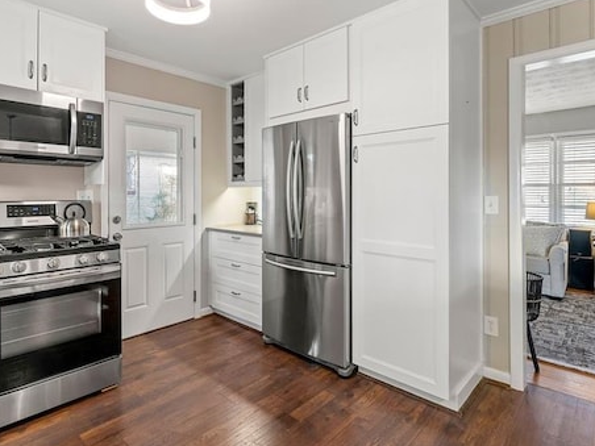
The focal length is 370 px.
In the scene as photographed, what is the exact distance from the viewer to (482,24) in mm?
2562

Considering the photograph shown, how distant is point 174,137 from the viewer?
11.3 ft

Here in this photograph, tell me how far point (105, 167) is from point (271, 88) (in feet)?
4.84

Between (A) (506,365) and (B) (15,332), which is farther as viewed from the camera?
(A) (506,365)

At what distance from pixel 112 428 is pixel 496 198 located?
8.95 ft

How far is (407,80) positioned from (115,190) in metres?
2.42

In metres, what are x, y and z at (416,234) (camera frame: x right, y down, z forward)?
(0.71, 0.06, 2.30)

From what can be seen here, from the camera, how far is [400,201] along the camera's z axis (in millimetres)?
2351

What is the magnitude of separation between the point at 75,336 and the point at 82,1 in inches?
80.9

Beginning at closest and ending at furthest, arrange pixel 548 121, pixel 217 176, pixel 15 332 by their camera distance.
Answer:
pixel 15 332
pixel 217 176
pixel 548 121

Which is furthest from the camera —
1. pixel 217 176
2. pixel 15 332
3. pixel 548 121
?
pixel 548 121

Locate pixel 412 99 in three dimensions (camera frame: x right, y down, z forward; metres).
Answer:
(0.68, -0.75, 2.25)

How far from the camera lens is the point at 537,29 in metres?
2.41

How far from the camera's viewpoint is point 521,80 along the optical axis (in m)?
2.48

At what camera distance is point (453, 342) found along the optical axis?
89.9 inches

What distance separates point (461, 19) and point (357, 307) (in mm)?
1927

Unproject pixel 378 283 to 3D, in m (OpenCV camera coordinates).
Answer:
(0.52, 0.39, 2.49)

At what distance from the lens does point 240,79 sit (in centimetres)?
373

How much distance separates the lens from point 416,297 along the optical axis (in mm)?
2333

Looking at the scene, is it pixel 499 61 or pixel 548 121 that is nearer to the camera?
pixel 499 61

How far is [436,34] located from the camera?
7.02ft

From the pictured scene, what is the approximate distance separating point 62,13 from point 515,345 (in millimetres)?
3662

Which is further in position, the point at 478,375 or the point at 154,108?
the point at 154,108
